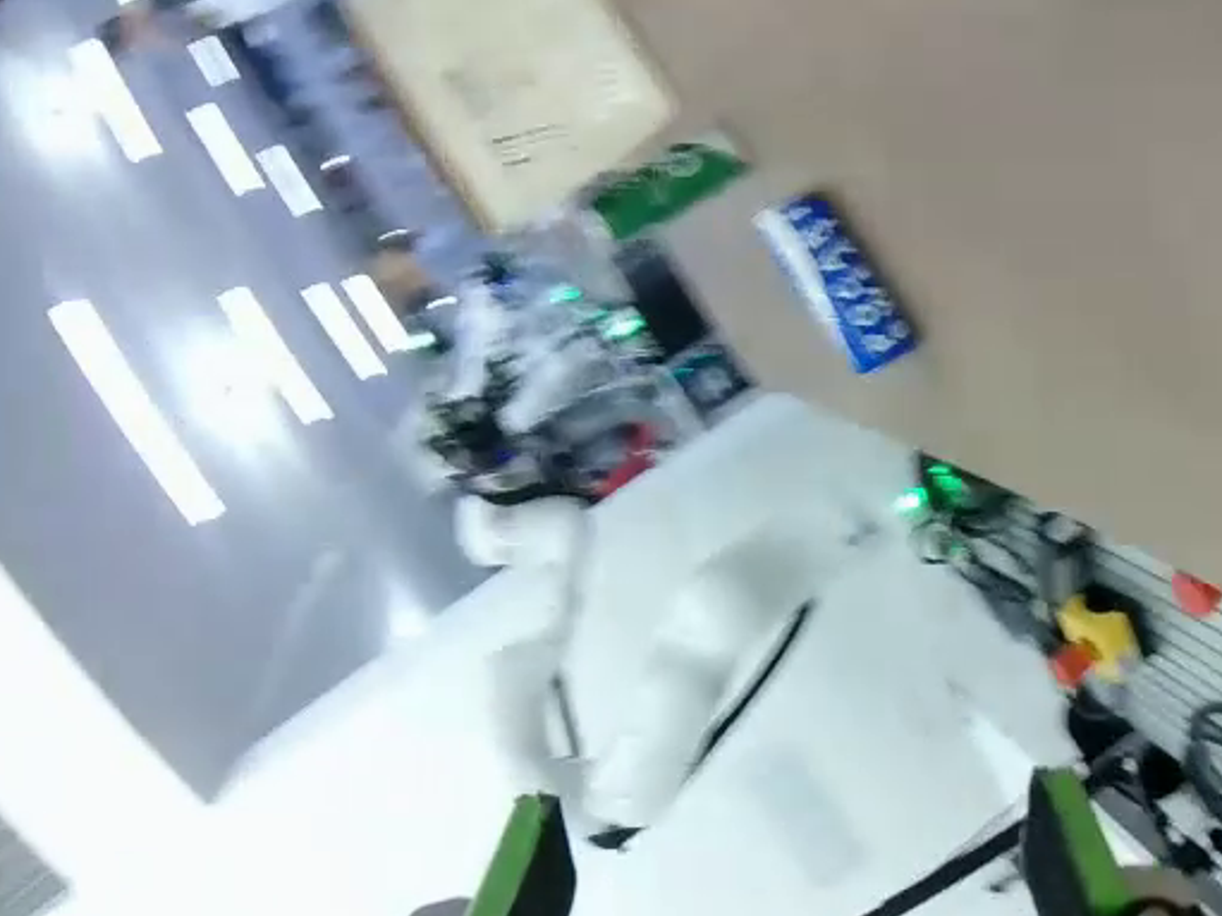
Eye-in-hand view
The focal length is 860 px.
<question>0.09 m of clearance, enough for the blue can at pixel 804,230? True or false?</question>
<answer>True.</answer>
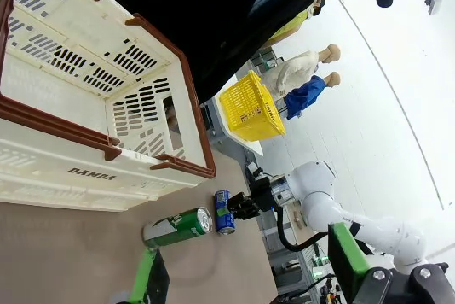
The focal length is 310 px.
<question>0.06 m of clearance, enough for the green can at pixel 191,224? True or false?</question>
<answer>True.</answer>
